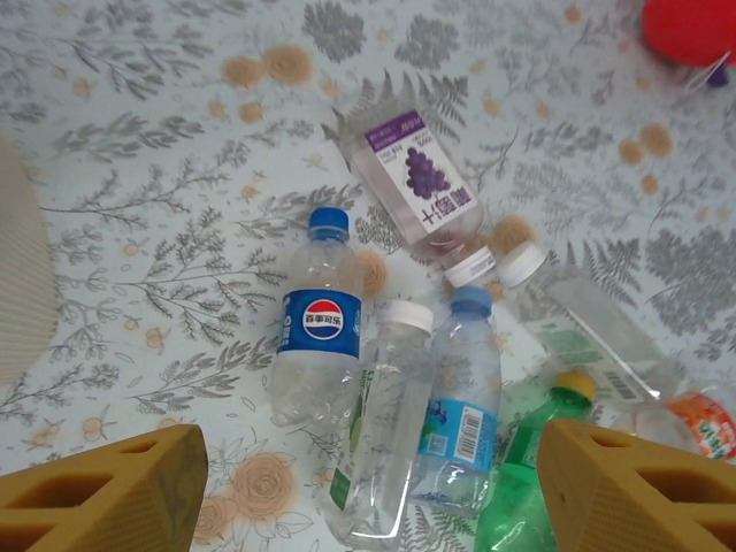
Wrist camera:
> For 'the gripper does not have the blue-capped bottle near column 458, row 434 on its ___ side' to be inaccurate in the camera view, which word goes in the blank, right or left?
Right
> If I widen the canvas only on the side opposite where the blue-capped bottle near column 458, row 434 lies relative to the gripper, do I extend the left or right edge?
Left
